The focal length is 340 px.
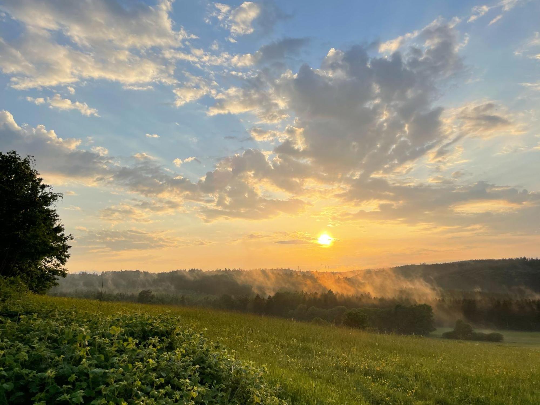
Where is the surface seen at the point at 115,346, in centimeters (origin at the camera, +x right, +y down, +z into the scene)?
(-243, 225, 525)

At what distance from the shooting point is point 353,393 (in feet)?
28.7

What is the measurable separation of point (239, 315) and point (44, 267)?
2714 centimetres

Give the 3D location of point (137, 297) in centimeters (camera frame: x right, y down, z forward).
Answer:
(-1550, 1113, 3928)

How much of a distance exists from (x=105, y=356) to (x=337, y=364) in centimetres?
920

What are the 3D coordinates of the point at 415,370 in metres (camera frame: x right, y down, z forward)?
(5.45, 6.29, 12.52)

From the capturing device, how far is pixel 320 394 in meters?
7.46

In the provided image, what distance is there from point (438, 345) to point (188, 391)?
75.4ft

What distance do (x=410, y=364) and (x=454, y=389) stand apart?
10.5ft

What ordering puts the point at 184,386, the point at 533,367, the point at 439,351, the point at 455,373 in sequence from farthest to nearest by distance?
the point at 439,351 > the point at 533,367 > the point at 455,373 > the point at 184,386

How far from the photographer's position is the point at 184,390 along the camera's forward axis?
15.6 ft

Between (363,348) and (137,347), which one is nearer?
(137,347)

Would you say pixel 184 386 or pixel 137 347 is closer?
pixel 184 386

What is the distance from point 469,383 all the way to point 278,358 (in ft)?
21.3

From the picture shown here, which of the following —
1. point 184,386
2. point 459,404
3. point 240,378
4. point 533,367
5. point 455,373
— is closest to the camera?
point 184,386

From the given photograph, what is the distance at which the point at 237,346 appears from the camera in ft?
43.7

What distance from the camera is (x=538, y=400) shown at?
33.6 ft

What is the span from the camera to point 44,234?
30531 mm

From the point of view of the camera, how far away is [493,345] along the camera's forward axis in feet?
116

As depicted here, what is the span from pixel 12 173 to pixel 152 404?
3941 centimetres

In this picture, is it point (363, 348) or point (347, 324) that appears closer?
point (363, 348)

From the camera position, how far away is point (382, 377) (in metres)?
11.4

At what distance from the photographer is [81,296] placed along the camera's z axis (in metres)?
36.0
